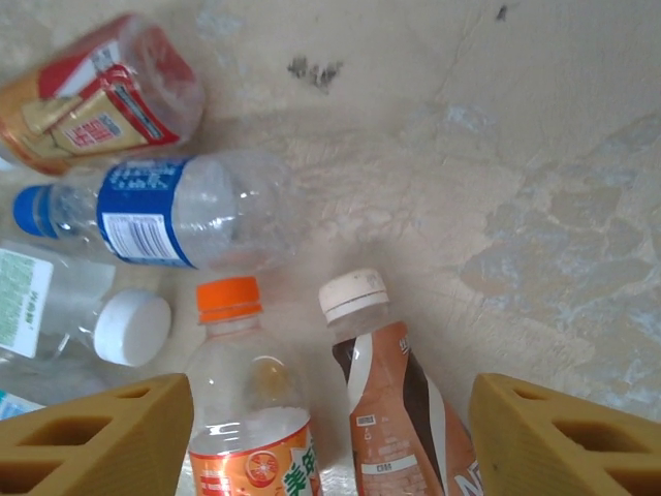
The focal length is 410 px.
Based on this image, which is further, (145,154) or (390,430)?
(145,154)

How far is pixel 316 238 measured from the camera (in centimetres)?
22.3

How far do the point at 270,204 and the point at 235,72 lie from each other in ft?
0.345

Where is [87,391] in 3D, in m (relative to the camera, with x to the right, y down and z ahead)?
(-0.132, 0.080, 0.221)

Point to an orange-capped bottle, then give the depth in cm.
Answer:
(249, 413), 17.9 cm

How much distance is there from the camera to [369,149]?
8.56 inches

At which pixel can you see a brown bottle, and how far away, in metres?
(398, 413), 0.165 metres

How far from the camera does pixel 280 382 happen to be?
0.622ft

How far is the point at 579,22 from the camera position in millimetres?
194

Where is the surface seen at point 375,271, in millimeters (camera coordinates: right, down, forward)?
(23, 12, 196)

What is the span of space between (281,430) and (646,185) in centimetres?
19.9

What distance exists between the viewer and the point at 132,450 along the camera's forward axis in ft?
0.226

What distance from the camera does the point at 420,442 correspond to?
0.521 feet

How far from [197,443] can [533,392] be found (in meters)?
0.149

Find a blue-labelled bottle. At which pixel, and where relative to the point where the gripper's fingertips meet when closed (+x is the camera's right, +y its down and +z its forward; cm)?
(165,212), offset (-7.2, -4.8, 8.5)

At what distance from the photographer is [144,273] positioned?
248 millimetres

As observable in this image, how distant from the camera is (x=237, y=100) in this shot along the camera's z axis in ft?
0.780

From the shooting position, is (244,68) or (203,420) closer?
(203,420)

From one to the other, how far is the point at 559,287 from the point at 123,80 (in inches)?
8.86
